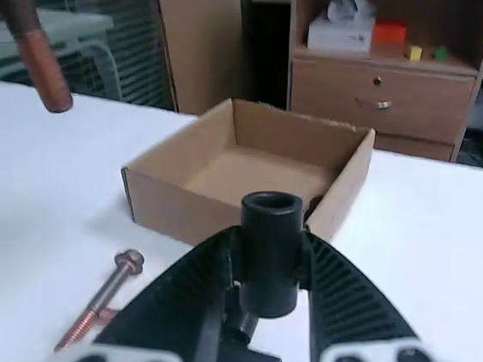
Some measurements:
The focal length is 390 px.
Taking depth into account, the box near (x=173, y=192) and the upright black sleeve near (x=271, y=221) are 173 millimetres apart.
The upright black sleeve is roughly 19 millimetres across.
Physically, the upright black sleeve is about 42 millimetres in length.
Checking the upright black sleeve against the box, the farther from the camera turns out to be the box.
